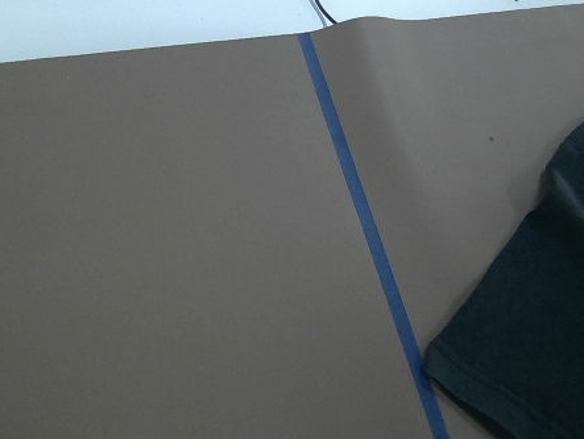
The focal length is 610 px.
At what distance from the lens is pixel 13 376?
34.1cm

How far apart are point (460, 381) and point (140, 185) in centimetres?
23.8

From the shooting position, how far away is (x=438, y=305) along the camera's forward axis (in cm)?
40.8

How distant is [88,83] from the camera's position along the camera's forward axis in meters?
0.42

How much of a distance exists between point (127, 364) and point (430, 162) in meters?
0.25

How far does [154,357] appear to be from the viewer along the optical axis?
36.0 centimetres

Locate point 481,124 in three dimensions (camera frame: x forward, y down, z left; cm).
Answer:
(47.2, -7.3, -14.6)

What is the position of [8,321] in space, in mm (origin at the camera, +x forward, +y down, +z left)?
(352, 58, 162)

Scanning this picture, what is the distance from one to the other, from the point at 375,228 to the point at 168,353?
159mm

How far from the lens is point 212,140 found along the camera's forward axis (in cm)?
42.1

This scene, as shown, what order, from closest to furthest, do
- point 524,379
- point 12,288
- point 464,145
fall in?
1. point 12,288
2. point 524,379
3. point 464,145

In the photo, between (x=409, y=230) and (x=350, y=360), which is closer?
(x=350, y=360)

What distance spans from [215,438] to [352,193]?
182 mm

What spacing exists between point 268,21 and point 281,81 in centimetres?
18.2

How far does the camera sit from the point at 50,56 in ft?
1.78

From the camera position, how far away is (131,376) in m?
0.35

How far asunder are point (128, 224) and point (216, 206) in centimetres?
5.8

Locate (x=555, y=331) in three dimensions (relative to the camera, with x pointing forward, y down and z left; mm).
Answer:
(416, 75, -176)

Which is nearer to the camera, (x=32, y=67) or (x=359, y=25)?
(x=32, y=67)

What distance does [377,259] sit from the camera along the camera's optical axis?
0.41 metres

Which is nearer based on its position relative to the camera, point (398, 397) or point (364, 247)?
point (398, 397)

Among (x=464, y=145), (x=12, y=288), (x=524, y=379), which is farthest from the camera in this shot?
(x=464, y=145)

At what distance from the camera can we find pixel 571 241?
0.44 metres
